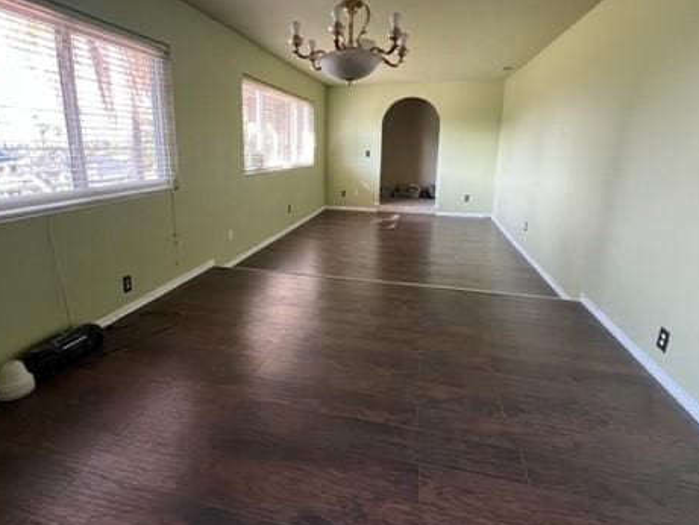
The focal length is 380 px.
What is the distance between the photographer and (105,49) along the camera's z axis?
7.83ft

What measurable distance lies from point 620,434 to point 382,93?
21.4 ft

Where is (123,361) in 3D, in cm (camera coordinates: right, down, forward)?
(-135, 58, 225)

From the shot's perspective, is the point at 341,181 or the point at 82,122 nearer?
the point at 82,122

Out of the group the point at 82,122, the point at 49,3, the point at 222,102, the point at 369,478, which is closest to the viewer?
the point at 369,478

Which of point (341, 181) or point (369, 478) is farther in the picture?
point (341, 181)

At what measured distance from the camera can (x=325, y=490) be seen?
60.0 inches

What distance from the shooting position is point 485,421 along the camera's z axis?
1947 mm

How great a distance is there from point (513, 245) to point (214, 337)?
434cm

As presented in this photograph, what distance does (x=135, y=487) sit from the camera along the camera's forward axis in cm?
147

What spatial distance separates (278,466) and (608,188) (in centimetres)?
285

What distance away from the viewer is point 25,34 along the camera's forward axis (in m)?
1.87

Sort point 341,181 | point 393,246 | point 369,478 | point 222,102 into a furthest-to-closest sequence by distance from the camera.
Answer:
point 341,181
point 393,246
point 222,102
point 369,478

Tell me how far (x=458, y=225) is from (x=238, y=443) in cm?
566

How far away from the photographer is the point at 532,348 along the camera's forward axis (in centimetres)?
263

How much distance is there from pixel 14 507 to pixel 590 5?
4.74 m

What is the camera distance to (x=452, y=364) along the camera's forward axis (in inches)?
94.3

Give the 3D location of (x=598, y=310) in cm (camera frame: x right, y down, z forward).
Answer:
(183, 33, 306)

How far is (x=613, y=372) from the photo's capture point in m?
2.39

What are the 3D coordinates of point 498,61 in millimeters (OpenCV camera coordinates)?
(2039, -2816, 5273)

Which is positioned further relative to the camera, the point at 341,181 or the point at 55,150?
the point at 341,181

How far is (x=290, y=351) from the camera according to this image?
2.46 meters

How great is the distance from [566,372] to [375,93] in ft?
20.0
